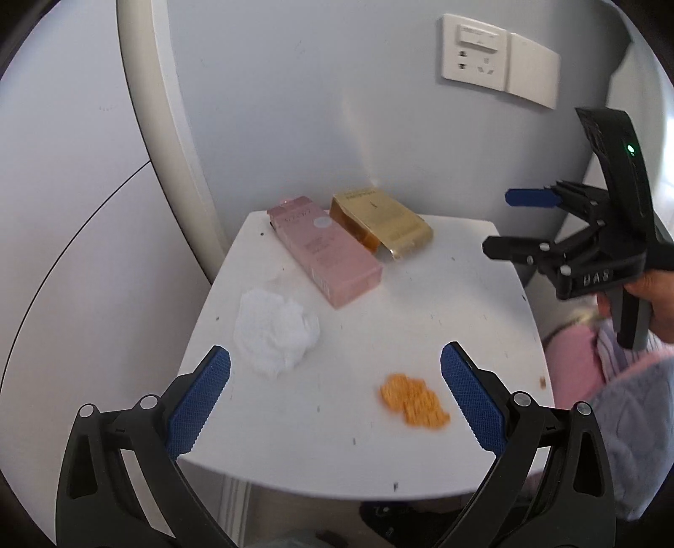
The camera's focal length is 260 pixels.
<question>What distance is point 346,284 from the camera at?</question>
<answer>About 9.9 inches.</answer>
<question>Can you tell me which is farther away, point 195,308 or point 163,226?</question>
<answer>Point 195,308.</answer>
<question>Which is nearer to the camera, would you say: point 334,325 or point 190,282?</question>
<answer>Point 334,325.</answer>
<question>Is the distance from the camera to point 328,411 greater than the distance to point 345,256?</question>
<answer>No.</answer>
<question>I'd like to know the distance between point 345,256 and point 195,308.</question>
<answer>About 13.1 inches.</answer>
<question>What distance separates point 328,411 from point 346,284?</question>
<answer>About 4.7 inches.</answer>
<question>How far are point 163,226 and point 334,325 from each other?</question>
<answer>About 12.3 inches.</answer>
